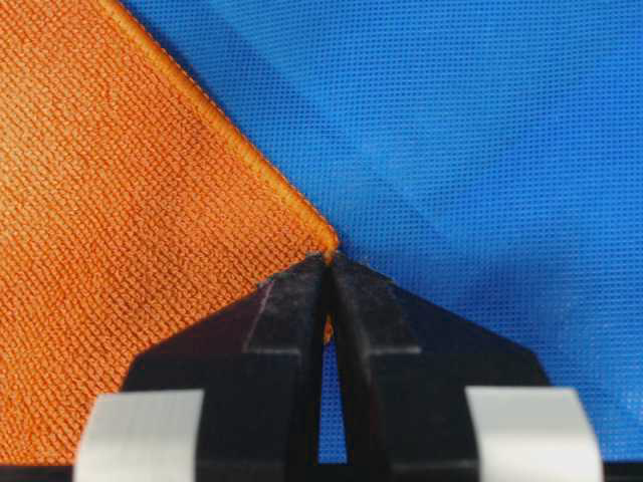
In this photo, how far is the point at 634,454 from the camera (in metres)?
0.159

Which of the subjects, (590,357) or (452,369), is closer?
(452,369)

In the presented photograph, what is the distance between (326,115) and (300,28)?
1.04 inches

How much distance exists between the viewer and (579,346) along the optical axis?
16.4 centimetres

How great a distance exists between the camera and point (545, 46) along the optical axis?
174 mm

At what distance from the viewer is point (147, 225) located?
0.596 feet

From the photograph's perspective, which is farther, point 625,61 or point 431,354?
point 625,61

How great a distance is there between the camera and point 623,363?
0.533 feet

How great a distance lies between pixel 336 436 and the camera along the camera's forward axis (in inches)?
6.73

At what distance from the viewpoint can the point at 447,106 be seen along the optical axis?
0.174 m

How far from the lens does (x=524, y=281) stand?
0.548ft

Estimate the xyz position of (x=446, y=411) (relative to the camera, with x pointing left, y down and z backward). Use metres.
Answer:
(-0.016, 0.020, -0.082)

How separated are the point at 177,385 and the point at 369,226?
9.4cm

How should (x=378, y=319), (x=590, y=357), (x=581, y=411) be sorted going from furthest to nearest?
(x=590, y=357), (x=378, y=319), (x=581, y=411)

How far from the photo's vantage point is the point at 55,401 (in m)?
0.177

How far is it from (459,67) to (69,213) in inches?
4.54

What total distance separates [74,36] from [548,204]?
0.466ft

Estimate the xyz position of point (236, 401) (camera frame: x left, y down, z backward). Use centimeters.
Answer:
(1.1, 2.0, -8.6)

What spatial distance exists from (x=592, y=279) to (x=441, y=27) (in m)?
0.078

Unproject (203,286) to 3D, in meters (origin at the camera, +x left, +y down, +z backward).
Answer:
(0.031, 0.010, -0.177)

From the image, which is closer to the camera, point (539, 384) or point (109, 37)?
point (539, 384)

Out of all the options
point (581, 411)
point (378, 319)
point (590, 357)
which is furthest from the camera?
point (590, 357)

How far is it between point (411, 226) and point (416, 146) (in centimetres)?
2.2
